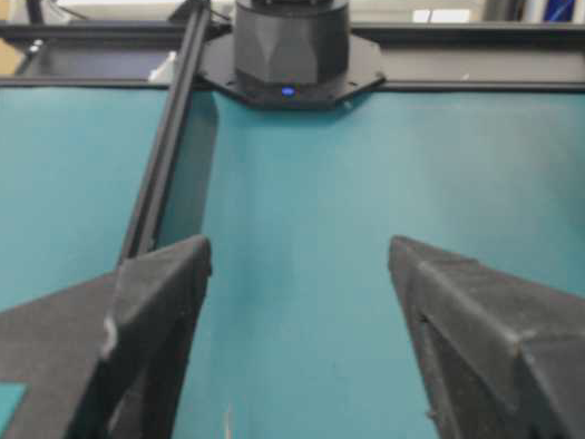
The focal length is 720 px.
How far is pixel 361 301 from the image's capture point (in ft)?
1.707

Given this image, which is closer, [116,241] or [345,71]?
[116,241]

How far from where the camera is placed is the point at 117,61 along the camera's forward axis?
0.880m

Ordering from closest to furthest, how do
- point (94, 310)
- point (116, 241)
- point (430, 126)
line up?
point (94, 310), point (116, 241), point (430, 126)

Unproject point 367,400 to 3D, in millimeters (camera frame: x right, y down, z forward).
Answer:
(46, 112, 446)

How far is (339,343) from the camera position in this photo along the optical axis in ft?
1.598

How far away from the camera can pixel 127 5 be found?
1353 millimetres

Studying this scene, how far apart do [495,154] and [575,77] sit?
0.215 meters

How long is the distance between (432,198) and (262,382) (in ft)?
0.817

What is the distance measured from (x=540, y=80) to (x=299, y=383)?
20.43 inches

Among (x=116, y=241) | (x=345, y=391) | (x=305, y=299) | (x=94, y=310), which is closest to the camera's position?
(x=94, y=310)

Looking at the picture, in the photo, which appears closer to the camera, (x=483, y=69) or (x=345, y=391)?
(x=345, y=391)

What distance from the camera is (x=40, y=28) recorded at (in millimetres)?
952

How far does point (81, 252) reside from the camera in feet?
1.862

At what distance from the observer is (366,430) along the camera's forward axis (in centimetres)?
42.7

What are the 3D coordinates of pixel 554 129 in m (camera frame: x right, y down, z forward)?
(0.260, -0.089, 0.726)

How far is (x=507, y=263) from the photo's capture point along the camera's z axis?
55.4 centimetres

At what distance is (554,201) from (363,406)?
0.284 m

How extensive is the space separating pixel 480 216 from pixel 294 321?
19.7 centimetres

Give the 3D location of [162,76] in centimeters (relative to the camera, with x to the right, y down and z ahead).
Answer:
(-15.0, -16.5, 83.5)

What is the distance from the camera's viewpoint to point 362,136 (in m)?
0.713

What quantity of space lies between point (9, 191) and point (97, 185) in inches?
3.05

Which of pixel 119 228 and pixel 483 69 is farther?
pixel 483 69
